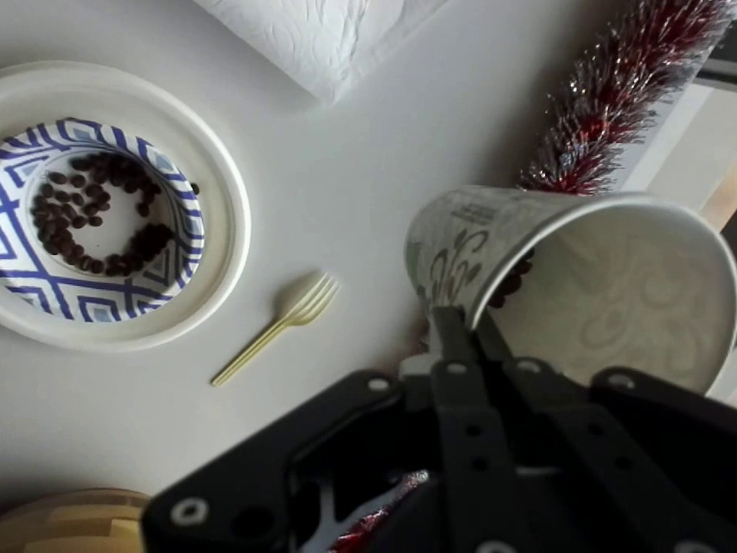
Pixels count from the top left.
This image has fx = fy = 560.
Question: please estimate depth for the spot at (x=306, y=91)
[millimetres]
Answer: 421 mm

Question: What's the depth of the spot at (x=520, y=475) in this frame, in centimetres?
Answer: 9.3 cm

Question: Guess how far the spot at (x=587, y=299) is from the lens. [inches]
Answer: 8.8 in

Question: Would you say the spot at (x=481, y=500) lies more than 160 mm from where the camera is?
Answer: no

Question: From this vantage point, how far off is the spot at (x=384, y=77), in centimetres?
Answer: 43.0 cm

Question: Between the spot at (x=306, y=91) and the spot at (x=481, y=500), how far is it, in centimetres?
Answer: 38.6 cm

